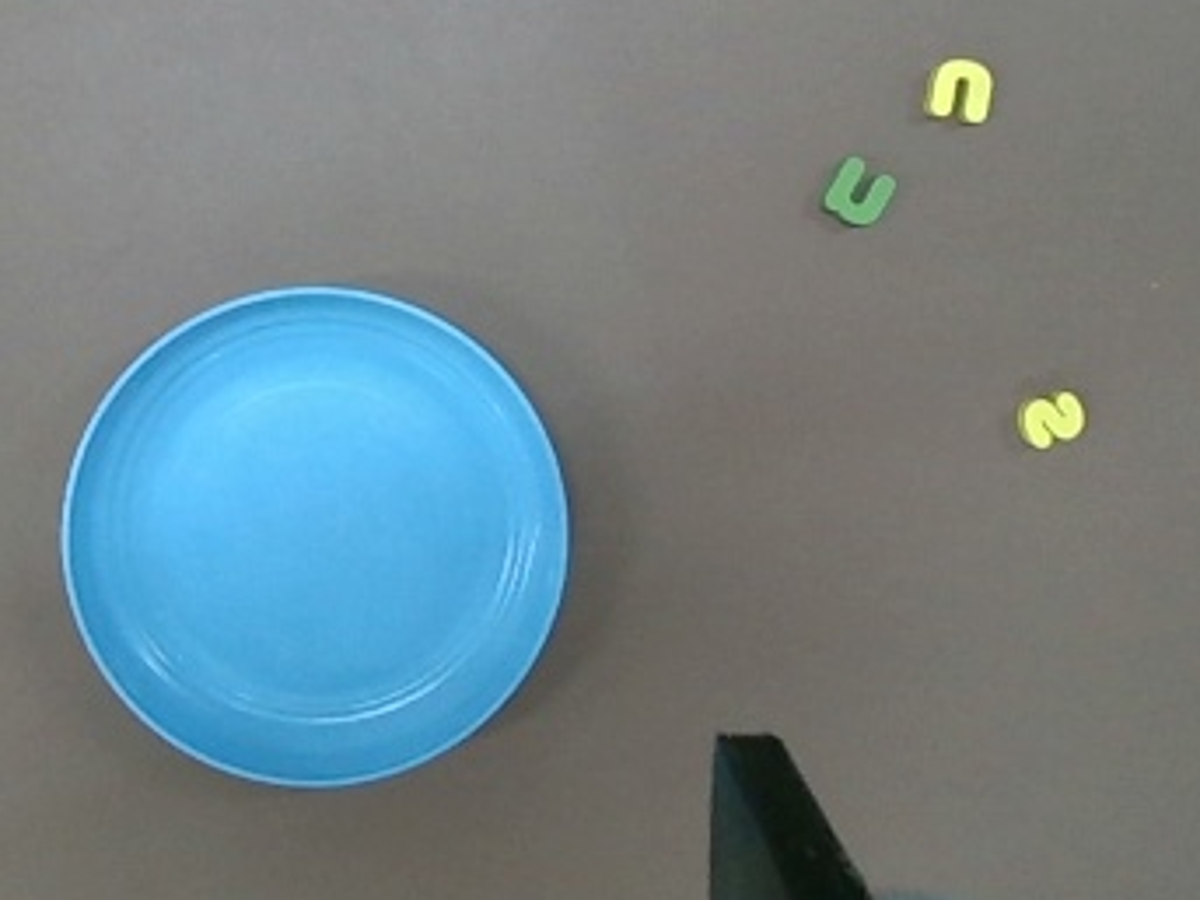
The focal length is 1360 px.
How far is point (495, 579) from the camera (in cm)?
54.8
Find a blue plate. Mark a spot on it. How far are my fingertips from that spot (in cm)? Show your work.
Where the fingertips would meet: at (317, 763), depth ~ 16.4 cm
Blue plate: at (316, 530), depth ~ 55.1 cm
Ahead = object depth - fingertip depth = 55.1 - 16.4 = 38.7 cm
Right of the fingertips ~ -2.5 cm
Down from the fingertips ~ 5.1 cm
Straight-line distance = sqrt(ahead**2 + right**2 + down**2) = sqrt(38.7**2 + (-2.5)**2 + 5.1**2) = 39.1 cm
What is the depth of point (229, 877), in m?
0.56
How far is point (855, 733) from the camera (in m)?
0.56
